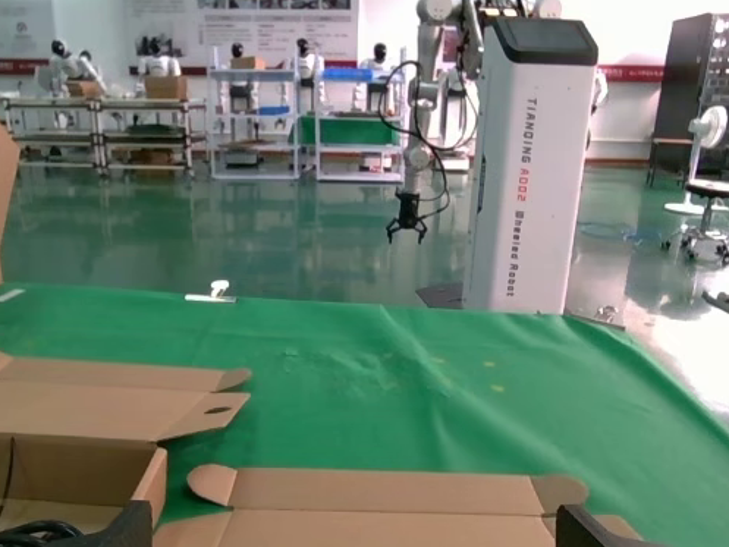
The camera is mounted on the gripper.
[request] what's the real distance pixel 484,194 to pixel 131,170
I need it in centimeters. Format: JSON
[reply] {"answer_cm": 512.5}
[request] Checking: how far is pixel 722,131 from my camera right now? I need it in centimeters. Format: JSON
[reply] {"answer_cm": 445.3}
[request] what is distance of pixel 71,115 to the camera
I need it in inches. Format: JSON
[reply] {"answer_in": 227.8}
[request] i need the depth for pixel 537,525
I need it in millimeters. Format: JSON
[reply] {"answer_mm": 419}
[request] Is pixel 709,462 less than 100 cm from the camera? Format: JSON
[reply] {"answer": true}
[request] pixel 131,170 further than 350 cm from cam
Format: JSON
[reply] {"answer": true}
